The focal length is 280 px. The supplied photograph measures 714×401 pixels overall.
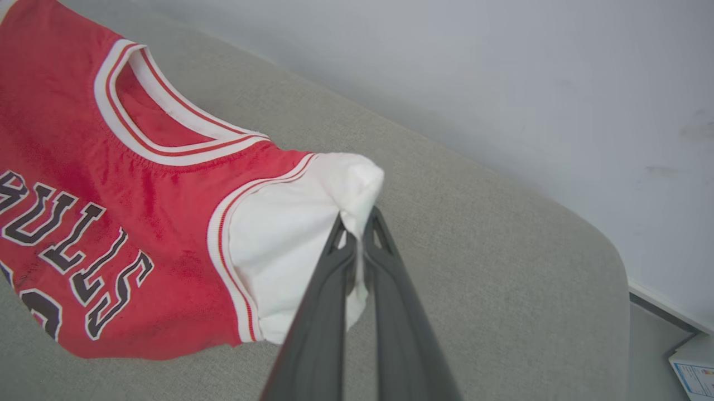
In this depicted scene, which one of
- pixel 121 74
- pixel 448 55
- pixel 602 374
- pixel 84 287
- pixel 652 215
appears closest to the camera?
pixel 84 287

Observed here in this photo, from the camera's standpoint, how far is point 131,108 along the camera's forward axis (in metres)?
0.243

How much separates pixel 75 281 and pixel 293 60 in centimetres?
49.1

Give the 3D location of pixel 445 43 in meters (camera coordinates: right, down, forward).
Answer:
(0.132, -0.231, 0.400)

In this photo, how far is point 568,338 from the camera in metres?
0.304

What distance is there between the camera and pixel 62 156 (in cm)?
22.3

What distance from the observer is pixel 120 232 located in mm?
224

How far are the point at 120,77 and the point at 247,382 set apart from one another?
12.09 inches

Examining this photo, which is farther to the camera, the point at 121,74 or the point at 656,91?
the point at 656,91

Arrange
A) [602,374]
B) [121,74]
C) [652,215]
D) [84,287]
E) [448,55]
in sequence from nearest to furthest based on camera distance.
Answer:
1. [84,287]
2. [121,74]
3. [602,374]
4. [448,55]
5. [652,215]

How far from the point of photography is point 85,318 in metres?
0.195

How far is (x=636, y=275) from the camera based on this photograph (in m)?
0.645

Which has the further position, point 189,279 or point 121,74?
point 121,74

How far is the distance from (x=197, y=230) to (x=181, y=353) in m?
0.131

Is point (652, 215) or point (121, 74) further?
point (652, 215)

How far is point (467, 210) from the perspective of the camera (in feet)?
1.154

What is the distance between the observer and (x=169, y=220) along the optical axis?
0.665 ft

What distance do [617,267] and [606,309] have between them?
71mm

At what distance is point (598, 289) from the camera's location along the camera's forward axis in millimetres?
344

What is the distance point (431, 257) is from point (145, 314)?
0.893 ft

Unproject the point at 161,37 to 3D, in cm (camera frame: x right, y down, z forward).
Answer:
(-29.2, -23.9, 39.0)

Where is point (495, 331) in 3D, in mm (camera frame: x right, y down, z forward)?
(150, 146, 289)

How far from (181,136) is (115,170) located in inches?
2.32
